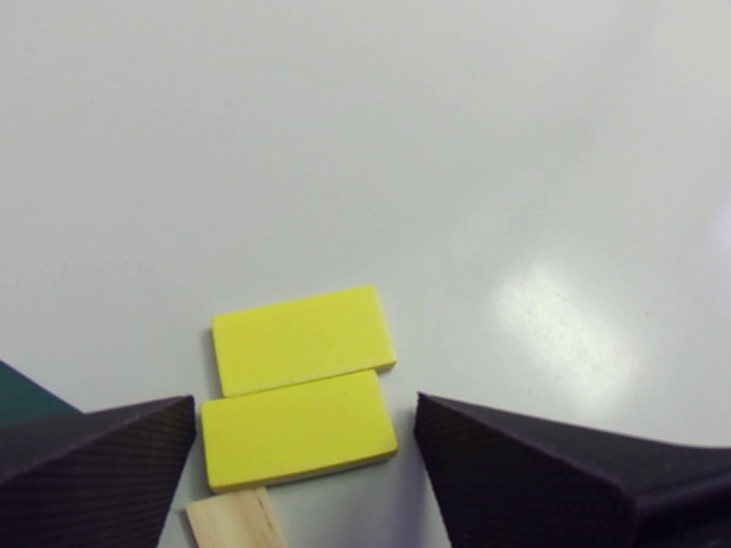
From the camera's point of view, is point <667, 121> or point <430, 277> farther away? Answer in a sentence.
Of point <430, 277> and point <667, 121>, the one with the larger depth is point <667, 121>.
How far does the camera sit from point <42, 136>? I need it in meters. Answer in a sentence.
Seen from the camera, point <42, 136> lies at a depth of 0.149m.
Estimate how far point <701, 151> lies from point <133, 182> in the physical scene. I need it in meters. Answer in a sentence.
The Euclidean distance from point <133, 182> to point <701, 151> measures 0.222m.
